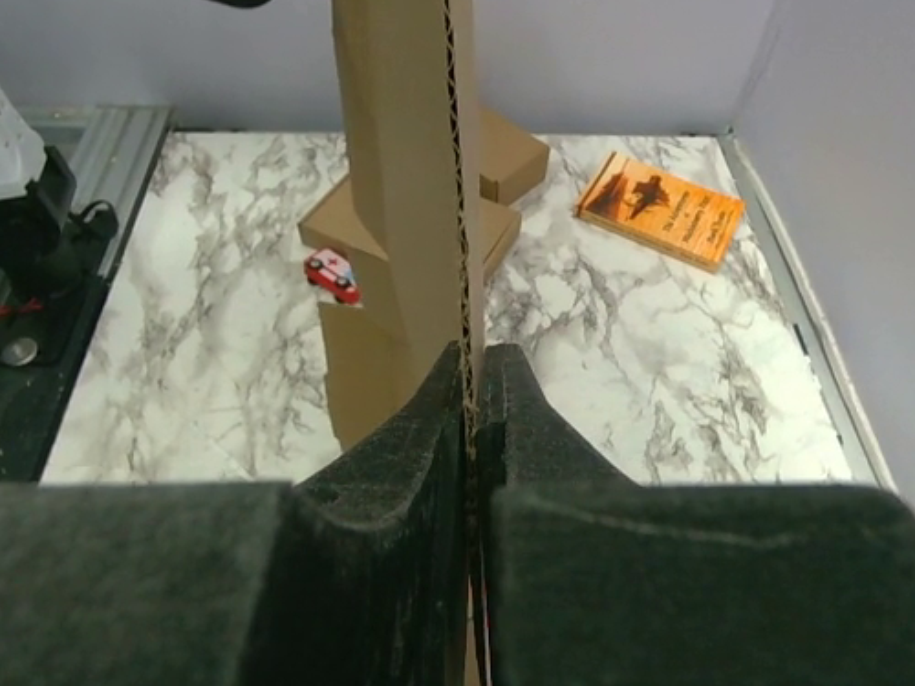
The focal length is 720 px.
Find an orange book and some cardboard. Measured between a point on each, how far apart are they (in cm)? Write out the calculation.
Orange book: pixel (685, 220), depth ≈ 82.6 cm
Cardboard: pixel (515, 160), depth ≈ 82.6 cm
Gap in the image plane ≈ 20.7 cm
Depth gap = 82.6 - 82.6 = 0.0 cm
Total distance = sqrt(gap in the image plane^2 + depth gap^2) = sqrt(20.7^2 + 0.0^2) = 20.7 cm
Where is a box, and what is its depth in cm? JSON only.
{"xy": [332, 225], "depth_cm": 76.3}
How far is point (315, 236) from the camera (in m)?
0.764
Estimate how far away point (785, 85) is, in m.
0.856
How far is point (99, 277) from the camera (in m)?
0.727
